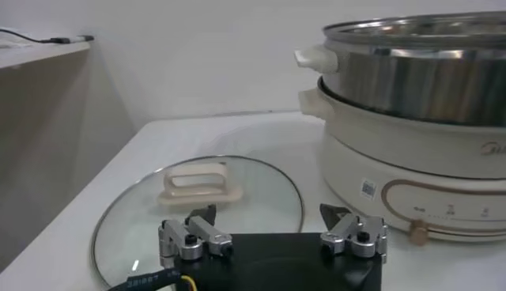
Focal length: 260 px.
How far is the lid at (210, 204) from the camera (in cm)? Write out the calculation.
Actual span ~ 29.7 cm
Edge pixels: (92, 240), (291, 181)
Span in the image = sqrt((291 - 92)**2 + (240 - 181)**2) = 208 px
Distance from the camera = focal length * actual span / span in the image = 260 * 29.7 / 208 = 37.1 cm
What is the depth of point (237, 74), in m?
0.655
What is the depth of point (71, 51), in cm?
56.3
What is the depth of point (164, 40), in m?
0.621
